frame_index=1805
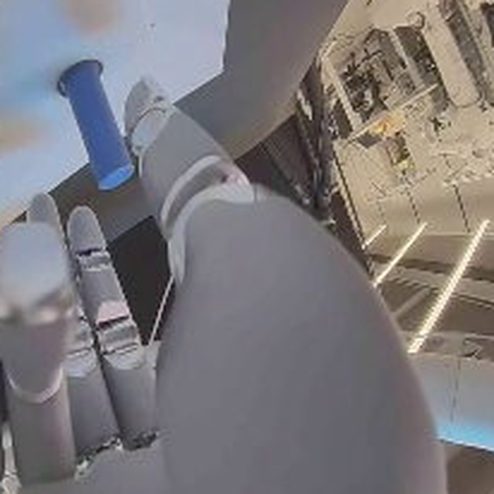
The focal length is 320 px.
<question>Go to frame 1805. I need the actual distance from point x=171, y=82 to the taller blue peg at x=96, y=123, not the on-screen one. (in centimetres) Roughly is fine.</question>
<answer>9 centimetres.</answer>
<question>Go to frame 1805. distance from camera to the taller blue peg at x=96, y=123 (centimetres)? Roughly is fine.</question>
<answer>12 centimetres.</answer>
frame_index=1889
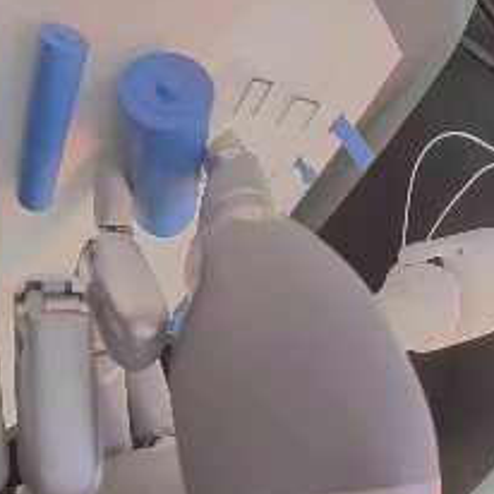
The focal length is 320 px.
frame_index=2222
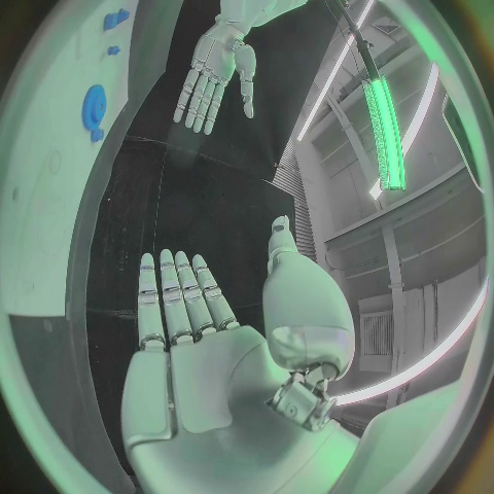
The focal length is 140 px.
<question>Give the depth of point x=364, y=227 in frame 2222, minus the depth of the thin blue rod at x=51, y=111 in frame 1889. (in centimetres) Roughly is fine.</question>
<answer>135 centimetres.</answer>
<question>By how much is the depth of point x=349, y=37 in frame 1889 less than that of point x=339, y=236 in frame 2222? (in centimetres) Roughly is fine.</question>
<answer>153 centimetres.</answer>
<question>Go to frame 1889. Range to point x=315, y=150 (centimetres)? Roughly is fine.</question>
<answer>31 centimetres.</answer>
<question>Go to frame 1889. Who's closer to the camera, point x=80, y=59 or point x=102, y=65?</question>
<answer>Point x=80, y=59.</answer>
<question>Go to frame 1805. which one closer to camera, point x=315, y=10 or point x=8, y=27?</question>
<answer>Point x=8, y=27.</answer>
